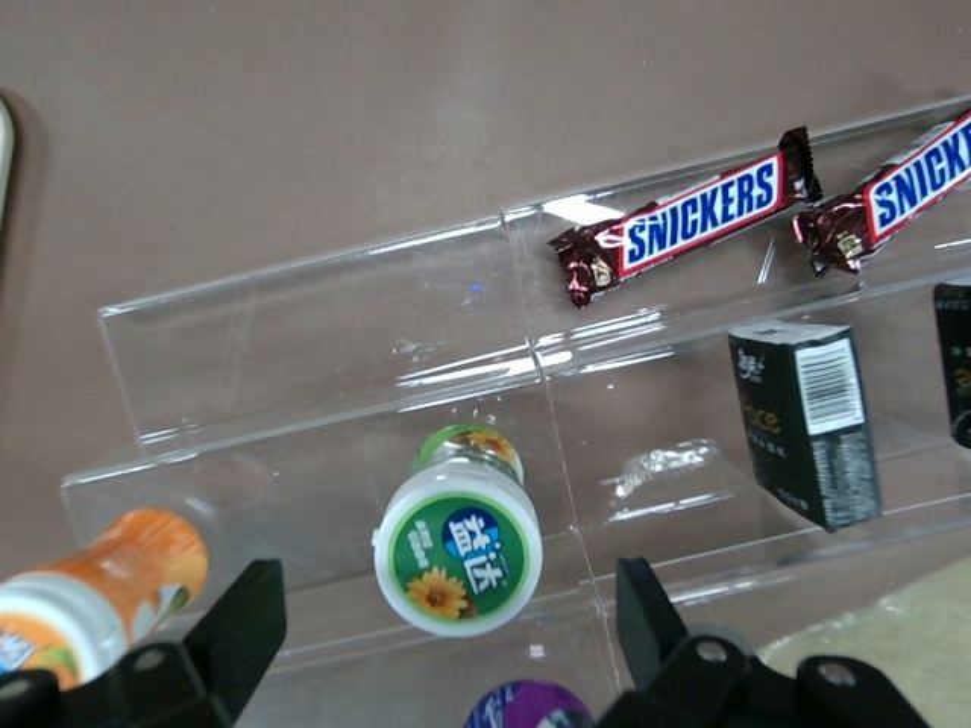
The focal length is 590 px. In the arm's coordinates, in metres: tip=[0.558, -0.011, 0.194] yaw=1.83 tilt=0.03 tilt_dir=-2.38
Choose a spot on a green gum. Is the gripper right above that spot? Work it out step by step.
Green gum: pixel (458, 551)
Where the gripper would land: (463, 523)
Offset right in the image ~ -0.001 m
Offset up in the image ~ -0.009 m
Image right, in the arm's axes = (cos(yaw), sin(yaw)) = (cos(1.83), sin(1.83)) = (-0.256, 0.967)
Image up, in the arm's axes = (-sin(yaw), cos(yaw)) = (-0.967, -0.256)
Move = offset right * image right + offset up * image up = -0.001 * (-0.256, 0.967) + (-0.009) * (-0.967, -0.256) = (0.009, 0.001) m
Target = tip + move = (0.558, -0.011) + (0.009, 0.001) = (0.567, -0.010) m
Length of the move = sqrt(0.009**2 + 0.001**2) = 0.009 m
Lined up (within 0.02 m)? 0.009 < 0.02, so yes
